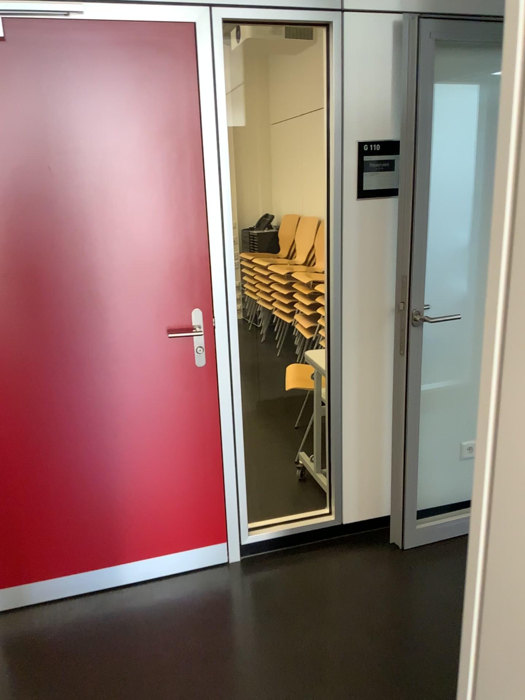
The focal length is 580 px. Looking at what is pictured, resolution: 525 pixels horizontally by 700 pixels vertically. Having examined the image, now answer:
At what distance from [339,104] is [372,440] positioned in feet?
4.55

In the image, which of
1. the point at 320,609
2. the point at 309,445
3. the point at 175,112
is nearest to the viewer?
the point at 175,112

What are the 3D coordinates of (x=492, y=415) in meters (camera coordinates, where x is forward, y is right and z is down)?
(0.75, 0.30, 0.10)

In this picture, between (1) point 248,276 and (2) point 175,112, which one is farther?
(1) point 248,276

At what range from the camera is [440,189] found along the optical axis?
91.8 inches

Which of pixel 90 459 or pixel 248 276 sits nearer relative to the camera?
pixel 90 459

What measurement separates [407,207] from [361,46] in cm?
60

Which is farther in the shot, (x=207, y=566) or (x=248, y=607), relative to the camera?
(x=207, y=566)

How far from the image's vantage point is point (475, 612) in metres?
0.86

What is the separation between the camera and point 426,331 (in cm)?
249

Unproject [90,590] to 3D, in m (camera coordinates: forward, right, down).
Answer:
(2.33, -0.68, 0.99)

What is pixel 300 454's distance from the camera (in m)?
3.19

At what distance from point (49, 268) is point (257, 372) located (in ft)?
8.99

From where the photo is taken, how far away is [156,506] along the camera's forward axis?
2.34 meters

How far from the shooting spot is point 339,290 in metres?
2.33

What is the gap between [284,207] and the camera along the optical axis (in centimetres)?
385

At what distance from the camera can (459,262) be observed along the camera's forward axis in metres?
2.47

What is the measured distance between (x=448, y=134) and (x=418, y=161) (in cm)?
22

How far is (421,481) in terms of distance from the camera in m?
2.63

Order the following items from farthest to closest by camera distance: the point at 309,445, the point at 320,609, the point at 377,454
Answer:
1. the point at 309,445
2. the point at 377,454
3. the point at 320,609

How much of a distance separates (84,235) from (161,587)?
1.42 m

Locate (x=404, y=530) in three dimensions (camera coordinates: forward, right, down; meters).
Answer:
(2.53, 0.62, 0.82)

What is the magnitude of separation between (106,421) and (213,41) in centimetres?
138
